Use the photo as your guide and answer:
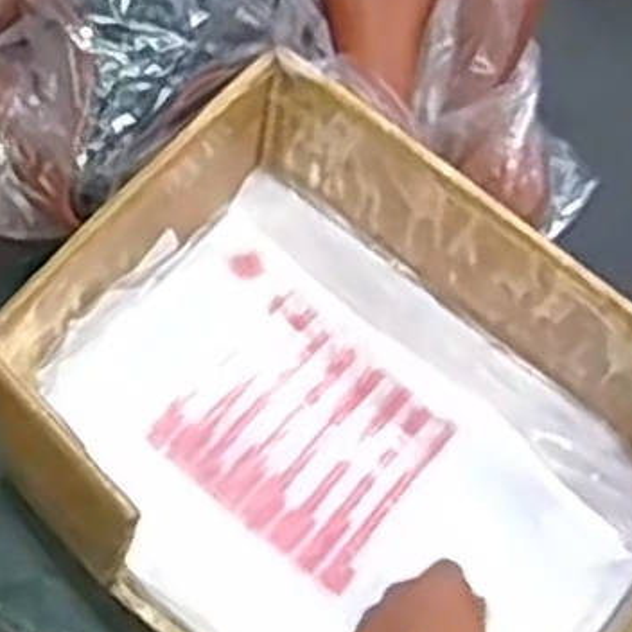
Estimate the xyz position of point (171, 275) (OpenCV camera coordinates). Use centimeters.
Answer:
(-11.0, -3.1, 94.9)

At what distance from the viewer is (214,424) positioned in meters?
0.907

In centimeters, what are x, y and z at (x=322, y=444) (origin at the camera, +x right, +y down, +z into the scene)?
(0.4, 9.4, 92.6)

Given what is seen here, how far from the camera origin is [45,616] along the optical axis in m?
0.881

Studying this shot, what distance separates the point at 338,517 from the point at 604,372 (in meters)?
0.210

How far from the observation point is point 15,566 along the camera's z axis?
0.893 metres

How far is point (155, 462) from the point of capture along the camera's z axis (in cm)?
89.1

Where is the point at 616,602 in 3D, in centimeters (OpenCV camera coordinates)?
(20.2, 19.3, 87.0)

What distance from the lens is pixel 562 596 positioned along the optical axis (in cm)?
87.2

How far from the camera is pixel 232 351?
0.936 metres

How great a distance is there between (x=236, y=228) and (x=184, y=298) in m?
0.067

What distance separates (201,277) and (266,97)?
0.169 m

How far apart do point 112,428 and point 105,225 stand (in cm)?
17.7

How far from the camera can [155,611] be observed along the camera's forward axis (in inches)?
31.51

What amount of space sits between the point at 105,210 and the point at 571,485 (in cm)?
38.3

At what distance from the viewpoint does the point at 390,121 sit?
2.667ft

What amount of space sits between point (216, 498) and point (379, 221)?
22.8 centimetres

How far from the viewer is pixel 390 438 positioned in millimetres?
913
